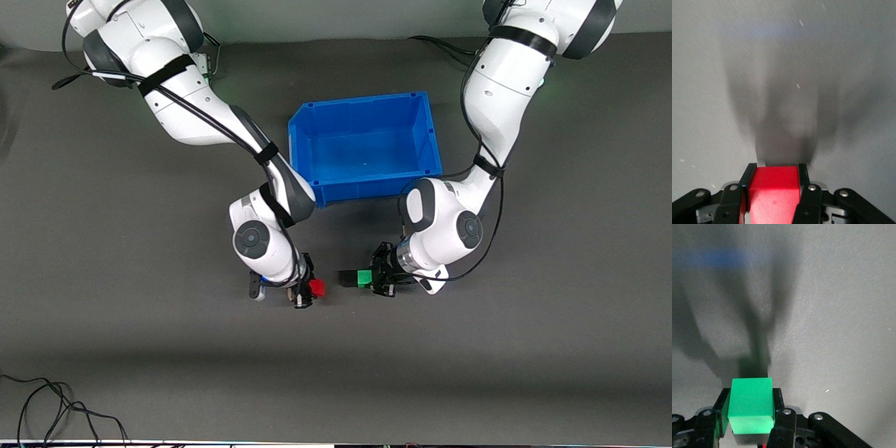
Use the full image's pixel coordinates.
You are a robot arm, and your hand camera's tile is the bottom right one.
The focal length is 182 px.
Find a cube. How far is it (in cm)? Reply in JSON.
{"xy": [751, 404], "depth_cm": 13.5}
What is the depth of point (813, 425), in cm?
10.5
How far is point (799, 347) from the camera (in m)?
0.156
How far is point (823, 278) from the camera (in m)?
0.119
